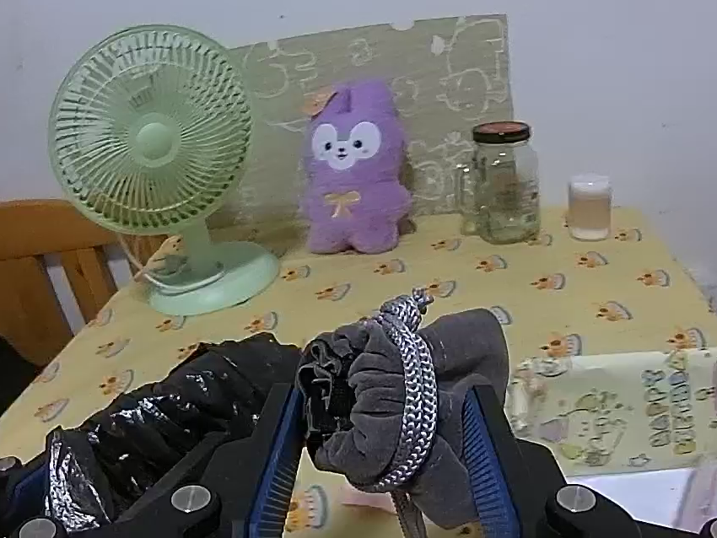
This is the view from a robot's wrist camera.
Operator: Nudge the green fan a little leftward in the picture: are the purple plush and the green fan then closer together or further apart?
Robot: Further apart
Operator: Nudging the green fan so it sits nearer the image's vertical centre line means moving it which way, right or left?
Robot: Right
